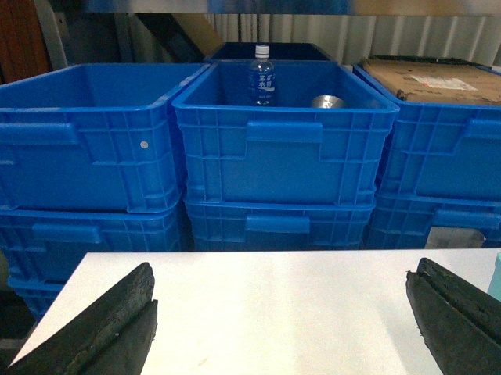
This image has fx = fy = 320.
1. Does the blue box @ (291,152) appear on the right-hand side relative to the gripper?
yes
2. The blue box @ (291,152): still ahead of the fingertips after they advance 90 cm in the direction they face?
no
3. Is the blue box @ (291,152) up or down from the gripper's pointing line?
down
